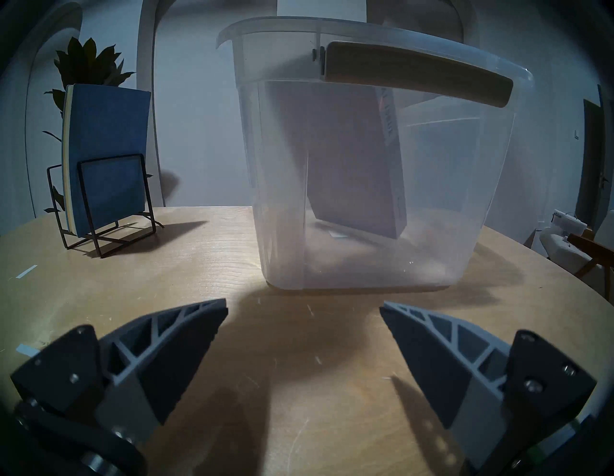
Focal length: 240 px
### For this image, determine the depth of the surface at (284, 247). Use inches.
8.4

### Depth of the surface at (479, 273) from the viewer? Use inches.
10.9

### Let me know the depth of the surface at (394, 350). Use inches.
6.6

